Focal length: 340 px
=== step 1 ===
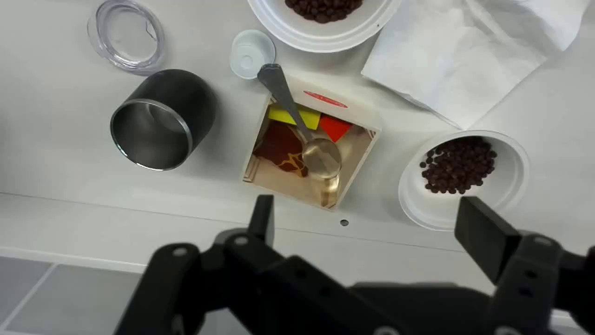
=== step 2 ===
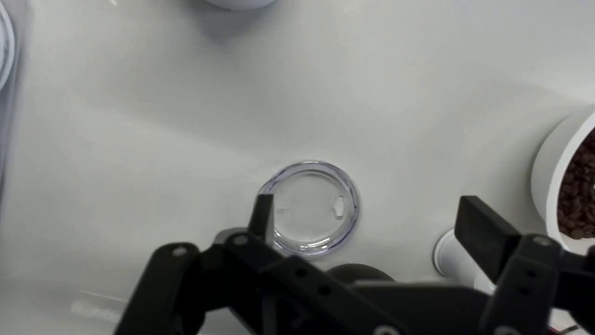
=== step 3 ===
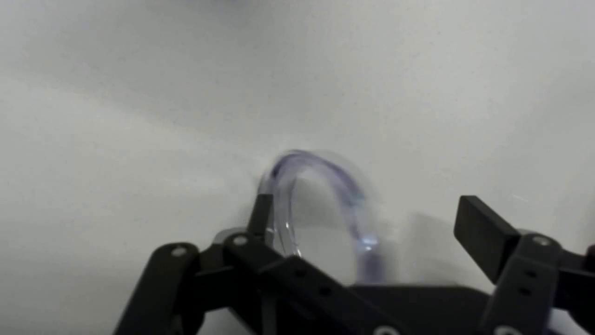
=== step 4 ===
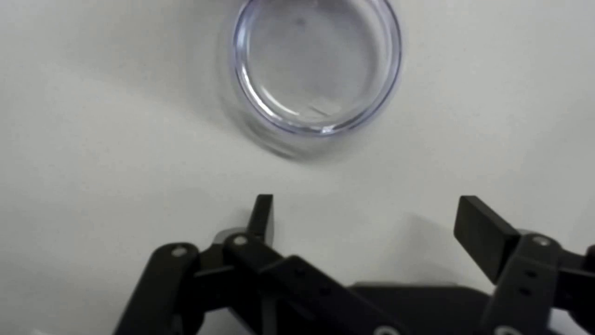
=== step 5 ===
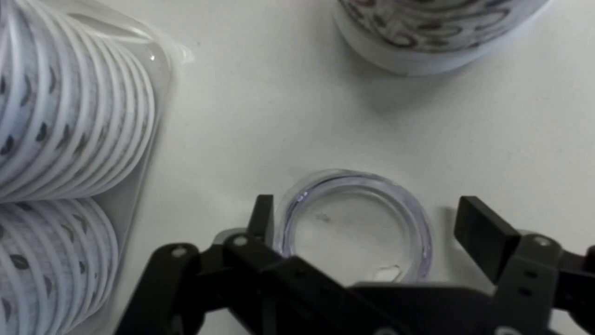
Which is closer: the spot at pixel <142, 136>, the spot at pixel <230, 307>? The spot at pixel <230, 307>.
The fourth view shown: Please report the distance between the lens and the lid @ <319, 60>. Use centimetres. 16.6 cm.
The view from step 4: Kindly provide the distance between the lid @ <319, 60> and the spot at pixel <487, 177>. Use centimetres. 11.1 cm.
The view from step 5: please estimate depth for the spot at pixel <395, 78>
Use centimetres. 16.5 cm.
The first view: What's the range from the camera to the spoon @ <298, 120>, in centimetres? 38.5 cm.
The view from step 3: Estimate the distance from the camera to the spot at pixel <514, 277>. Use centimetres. 9.0 cm.
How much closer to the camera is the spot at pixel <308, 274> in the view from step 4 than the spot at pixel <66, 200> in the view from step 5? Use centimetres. 9.4 cm.
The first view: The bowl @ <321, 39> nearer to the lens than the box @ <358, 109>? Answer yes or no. Yes.
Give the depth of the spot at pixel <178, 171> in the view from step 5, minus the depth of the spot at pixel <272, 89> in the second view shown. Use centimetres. -4.7 cm.
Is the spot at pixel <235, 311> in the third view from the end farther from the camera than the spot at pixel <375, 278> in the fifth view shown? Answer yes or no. No.
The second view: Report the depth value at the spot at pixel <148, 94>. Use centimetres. 23.0 cm.
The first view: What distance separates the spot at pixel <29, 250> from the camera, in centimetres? 47.6 cm.
